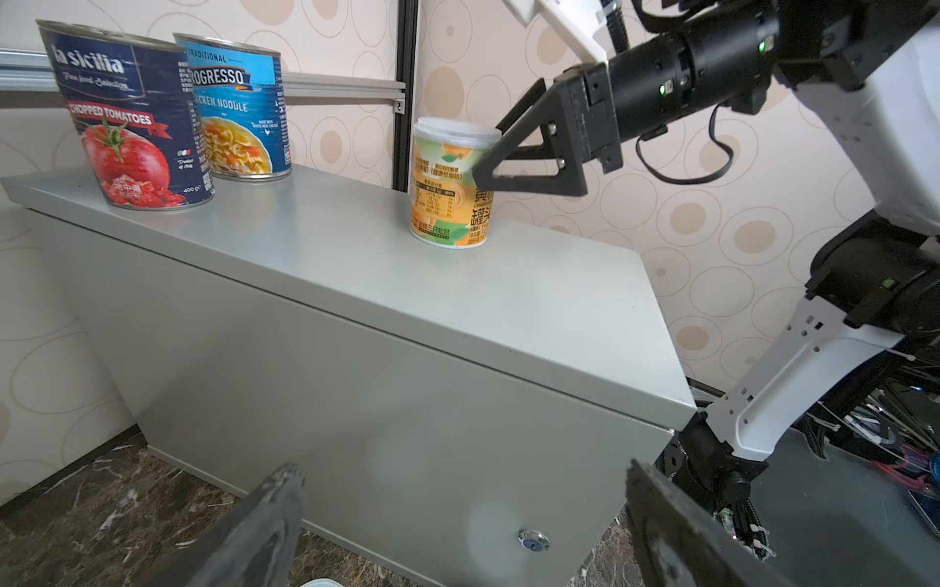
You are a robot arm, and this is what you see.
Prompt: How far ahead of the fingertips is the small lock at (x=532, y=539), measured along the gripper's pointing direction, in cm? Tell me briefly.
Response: Looks like 9.4 cm.

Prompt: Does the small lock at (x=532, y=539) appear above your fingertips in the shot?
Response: No.

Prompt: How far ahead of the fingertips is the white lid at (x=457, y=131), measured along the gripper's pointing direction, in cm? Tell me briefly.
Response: Looks like 20.2 cm.

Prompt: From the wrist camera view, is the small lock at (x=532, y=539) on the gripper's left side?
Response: No.

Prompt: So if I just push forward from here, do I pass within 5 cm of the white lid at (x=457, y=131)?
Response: No.

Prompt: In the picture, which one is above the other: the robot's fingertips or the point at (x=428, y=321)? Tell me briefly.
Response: In the picture, the point at (x=428, y=321) is above the robot's fingertips.

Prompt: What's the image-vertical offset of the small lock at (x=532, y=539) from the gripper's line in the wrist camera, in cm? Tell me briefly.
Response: 20.2 cm down.

